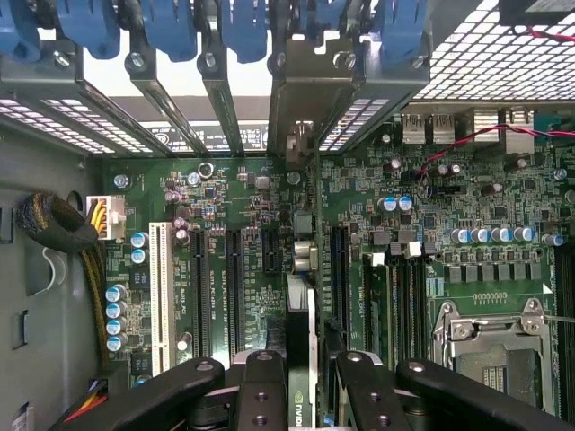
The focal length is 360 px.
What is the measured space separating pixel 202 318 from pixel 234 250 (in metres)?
0.04

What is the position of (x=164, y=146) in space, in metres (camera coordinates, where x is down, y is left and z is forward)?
(-0.038, 0.064, 0.185)

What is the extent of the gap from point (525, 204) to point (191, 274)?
212 millimetres

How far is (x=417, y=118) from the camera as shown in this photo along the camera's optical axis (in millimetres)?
203

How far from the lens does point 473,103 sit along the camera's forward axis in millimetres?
185

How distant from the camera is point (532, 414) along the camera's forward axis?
7.9 cm

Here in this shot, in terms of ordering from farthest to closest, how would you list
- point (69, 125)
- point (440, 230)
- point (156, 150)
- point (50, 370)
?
point (440, 230)
point (156, 150)
point (50, 370)
point (69, 125)

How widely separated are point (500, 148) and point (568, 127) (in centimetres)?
6.5

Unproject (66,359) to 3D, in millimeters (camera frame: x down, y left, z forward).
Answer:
(70, 110, 174)

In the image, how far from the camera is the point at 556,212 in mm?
225

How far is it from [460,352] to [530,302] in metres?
0.06

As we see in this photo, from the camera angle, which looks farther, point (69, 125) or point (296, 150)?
point (296, 150)

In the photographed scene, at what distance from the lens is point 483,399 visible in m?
0.09

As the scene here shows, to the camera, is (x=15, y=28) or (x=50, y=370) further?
(x=50, y=370)

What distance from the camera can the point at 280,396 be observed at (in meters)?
0.09

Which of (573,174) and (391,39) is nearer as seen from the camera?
(391,39)

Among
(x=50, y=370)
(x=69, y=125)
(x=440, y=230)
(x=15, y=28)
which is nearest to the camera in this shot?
(x=15, y=28)

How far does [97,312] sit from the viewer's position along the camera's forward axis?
0.653ft

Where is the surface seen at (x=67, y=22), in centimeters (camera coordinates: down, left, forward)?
(-4.9, 5.4, 8.6)

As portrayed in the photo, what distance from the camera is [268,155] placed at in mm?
214

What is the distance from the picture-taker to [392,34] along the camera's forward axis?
9.4cm

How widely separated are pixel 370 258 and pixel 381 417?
0.13m

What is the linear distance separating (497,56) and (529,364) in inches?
7.48
